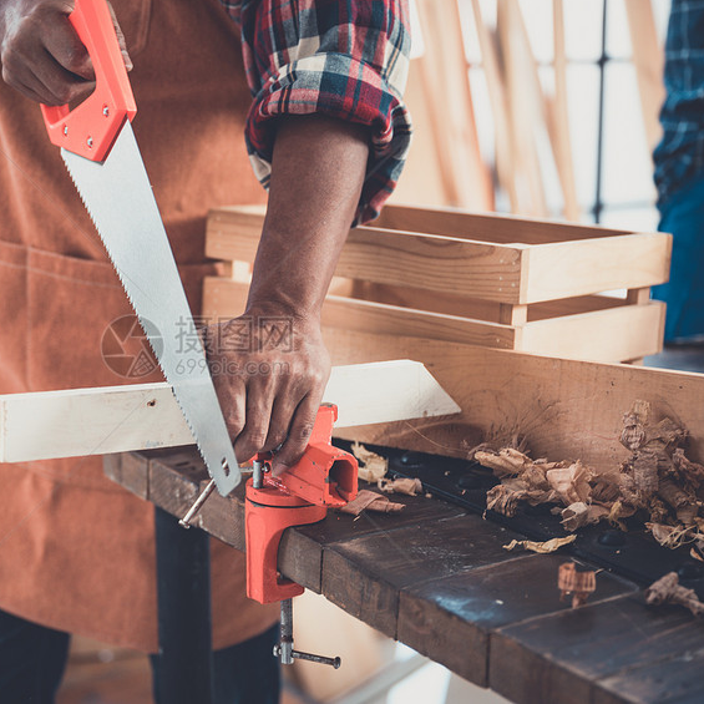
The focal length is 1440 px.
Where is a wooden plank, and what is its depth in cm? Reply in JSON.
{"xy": [168, 424], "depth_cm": 114.7}
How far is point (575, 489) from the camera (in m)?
1.18
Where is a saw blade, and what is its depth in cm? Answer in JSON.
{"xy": [155, 290], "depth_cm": 116.4}
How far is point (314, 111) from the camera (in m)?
1.22
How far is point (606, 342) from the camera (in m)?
1.34
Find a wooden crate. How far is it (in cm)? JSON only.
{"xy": [476, 280], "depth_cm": 124.9}
